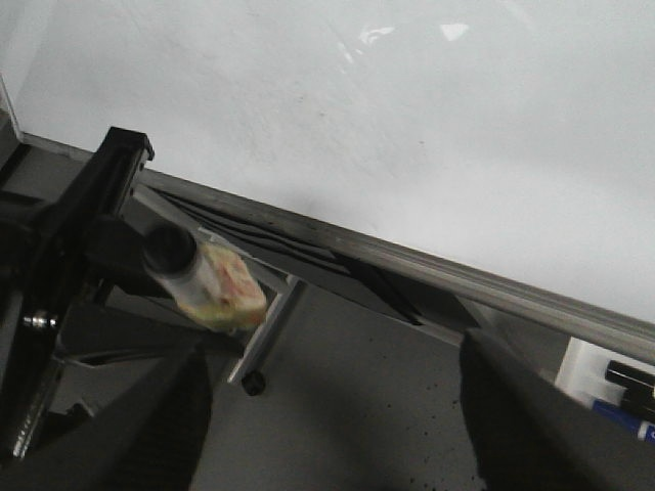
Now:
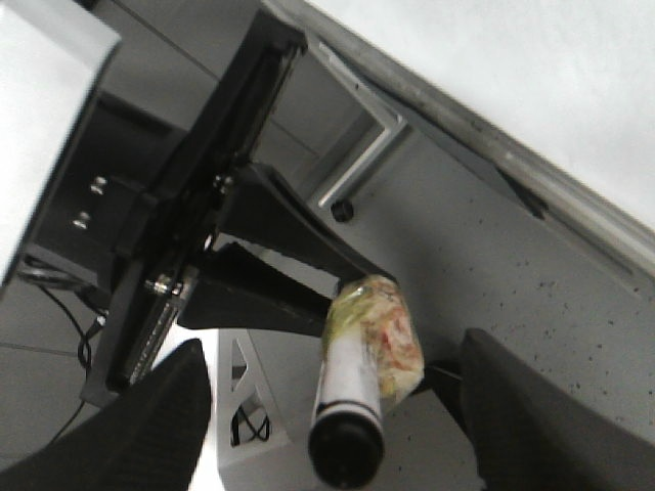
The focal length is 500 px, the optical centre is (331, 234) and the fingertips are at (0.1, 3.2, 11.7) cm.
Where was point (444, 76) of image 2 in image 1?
[279, 196]
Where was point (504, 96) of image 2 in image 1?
[321, 198]
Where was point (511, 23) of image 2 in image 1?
[307, 146]
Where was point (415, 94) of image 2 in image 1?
[263, 217]
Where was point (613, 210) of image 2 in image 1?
[412, 252]
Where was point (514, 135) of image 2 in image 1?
[337, 224]
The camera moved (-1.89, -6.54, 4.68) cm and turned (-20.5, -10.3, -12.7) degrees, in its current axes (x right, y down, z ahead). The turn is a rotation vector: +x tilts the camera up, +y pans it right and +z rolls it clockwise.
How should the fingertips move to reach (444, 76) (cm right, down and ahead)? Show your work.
In image 1: (279, 196)
Lens distortion: small
Corrected for the turn = (279, 196) rotated by (20.5, 10.3, 12.7) degrees = (401, 2)
Shift in y = 2 - 76 = -74 px
Pixels from centre = 2 - 234 = -232 px
Depth = (focal length * move down - pixels from centre * move ahead) / shift = (500 * (-6.54) - (-232) * 4.68) / (-74) = (-3270 - (-1085.76)) / (-74) = -2184.24 / (-74) = 29.5 cm
Right of the camera = (x - centre x) * depth / focal length = (444 - 331) * 29.5 / 500 = 6.7 cm
Down from the camera = (y - centre y) * depth / focal length = (76 - 234) * 29.5 / 500 = -9.3 cm
From the fingertips = (right, down, depth) - fingertips = (6.7, -9.3, 29.5) - (0.1, 3.2, 11.7) = (6.6, -12.5, 17.8) cm
Between the fingers? no
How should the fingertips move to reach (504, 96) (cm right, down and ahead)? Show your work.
In image 1: (321, 198)
Lens distortion: small
Corrected for the turn = (321, 198) rotated by (20.5, 10.3, 12.7) degrees = (446, 13)
Shift in y = 13 - 96 = -83 px
Pixels from centre = 13 - 234 = -221 px
Depth = (focal length * move down - pixels from centre * move ahead) / shift = (500 * (-6.54) - (-221) * 4.68) / (-83) = (-3270 - (-1034.28)) / (-83) = -2235.72 / (-83) = 26.9 cm
Right of the camera ≈ 9.2 cm
Down from the camera ≈ -7.4 cm
From the fingertips = (right, down, depth) - fingertips = (9.2, -7.4, 26.9) - (0.1, 3.2, 11.7) = (9.1, -10.6, 15.2) cm
Between the fingers? no
